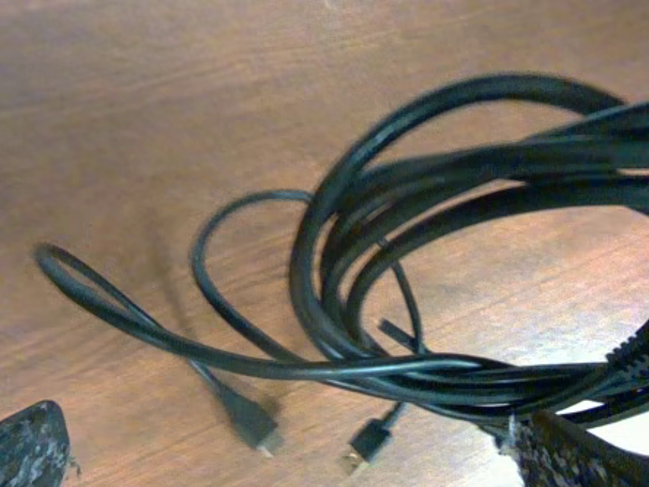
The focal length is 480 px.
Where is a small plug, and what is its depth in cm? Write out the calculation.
Pixel: (367, 443)
Endpoints: (345, 468), (383, 426)
Apparent size = √((383 − 345)² + (468 − 426)²) = 57 px
Physical size ≈ 3.7 cm
Distance = focal length × physical size / apparent size = 480 × 3.7 / 57 = 31.2 cm
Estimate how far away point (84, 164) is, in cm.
33.0
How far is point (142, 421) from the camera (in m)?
0.29
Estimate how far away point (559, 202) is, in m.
0.10
